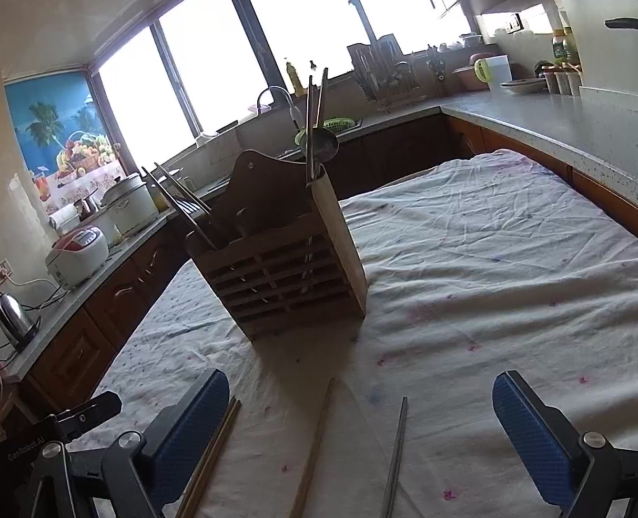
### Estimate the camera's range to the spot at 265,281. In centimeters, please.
Its depth is about 29.4 centimeters.

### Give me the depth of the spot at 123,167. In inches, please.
About 80.1 inches.

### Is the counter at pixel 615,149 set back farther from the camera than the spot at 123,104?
Nope

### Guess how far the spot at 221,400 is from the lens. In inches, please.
I'd say 4.0 inches.

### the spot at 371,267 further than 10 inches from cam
Yep

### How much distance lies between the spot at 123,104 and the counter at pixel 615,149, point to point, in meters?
Roughly 2.598 meters in a straight line.

